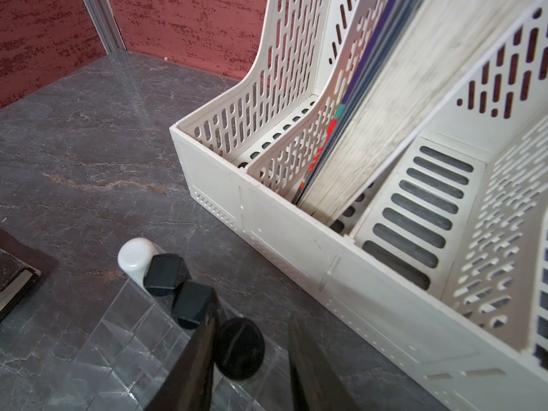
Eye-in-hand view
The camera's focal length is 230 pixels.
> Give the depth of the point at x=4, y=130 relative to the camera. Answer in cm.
30.5 cm
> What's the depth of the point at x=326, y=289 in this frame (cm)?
17.8 cm
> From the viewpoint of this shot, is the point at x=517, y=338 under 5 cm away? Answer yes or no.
No
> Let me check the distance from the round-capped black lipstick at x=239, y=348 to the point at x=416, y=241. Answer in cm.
21.1 cm
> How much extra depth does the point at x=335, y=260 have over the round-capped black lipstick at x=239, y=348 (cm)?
6.2 cm
